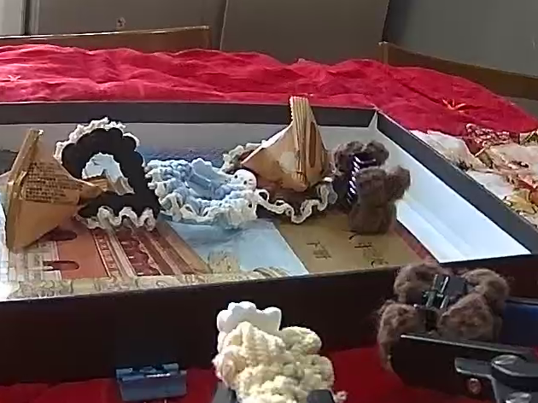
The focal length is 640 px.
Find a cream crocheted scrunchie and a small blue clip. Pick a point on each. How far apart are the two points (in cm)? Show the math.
Cream crocheted scrunchie: pixel (276, 390), depth ≈ 13.8 cm
Small blue clip: pixel (152, 382), depth ≈ 24.3 cm
Gap across the image ≈ 5.2 cm
Depth gap = 24.3 - 13.8 = 10.5 cm
Total distance = √(gap across the image² + depth gap²) = √(5.2² + 10.5²) = 11.7 cm
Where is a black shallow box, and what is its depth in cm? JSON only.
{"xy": [143, 318], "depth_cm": 23.7}
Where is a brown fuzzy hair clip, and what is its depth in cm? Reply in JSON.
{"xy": [442, 300], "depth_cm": 23.3}
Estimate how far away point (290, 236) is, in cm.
35.9
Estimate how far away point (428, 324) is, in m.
0.232
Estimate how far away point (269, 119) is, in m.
0.453
